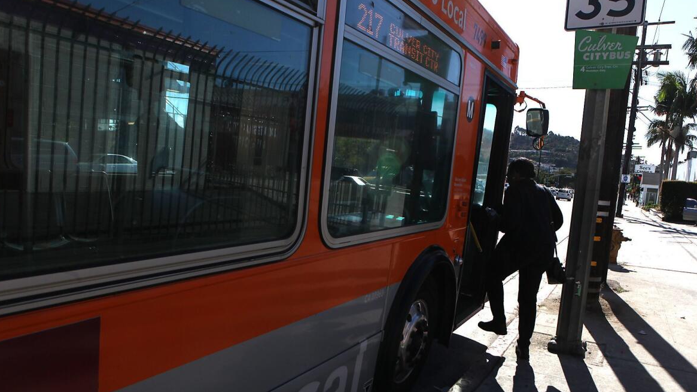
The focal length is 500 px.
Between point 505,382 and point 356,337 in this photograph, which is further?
point 505,382

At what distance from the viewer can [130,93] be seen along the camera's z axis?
1578 mm

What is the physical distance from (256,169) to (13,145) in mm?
875

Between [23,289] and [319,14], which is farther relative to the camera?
[319,14]

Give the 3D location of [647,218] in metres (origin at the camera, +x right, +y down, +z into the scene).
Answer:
(19.33, 1.47, 32.10)

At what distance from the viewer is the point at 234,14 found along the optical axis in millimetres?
1839

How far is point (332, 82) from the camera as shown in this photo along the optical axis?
234 cm

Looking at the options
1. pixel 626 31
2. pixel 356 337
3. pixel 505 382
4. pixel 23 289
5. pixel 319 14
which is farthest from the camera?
pixel 626 31

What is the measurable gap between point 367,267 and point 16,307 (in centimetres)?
181

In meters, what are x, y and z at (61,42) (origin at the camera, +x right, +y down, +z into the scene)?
(-0.80, -0.43, 1.40)

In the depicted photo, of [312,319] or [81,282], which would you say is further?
[312,319]

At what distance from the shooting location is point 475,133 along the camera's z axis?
4.22m

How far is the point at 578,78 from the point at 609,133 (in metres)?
1.76

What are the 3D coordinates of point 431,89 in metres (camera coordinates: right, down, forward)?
(0.55, -0.71, 3.32)

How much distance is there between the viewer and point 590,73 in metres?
4.40

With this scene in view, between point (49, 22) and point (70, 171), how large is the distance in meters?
0.42

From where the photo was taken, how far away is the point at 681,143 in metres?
39.9

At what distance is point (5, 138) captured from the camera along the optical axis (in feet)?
4.32

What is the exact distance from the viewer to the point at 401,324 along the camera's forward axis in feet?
10.6

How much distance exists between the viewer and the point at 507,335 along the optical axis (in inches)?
205

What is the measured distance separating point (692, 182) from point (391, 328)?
37.5m

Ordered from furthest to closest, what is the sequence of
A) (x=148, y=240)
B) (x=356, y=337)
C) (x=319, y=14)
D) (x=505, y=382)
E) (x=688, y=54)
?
(x=688, y=54), (x=505, y=382), (x=356, y=337), (x=319, y=14), (x=148, y=240)

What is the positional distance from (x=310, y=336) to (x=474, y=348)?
2.94 metres
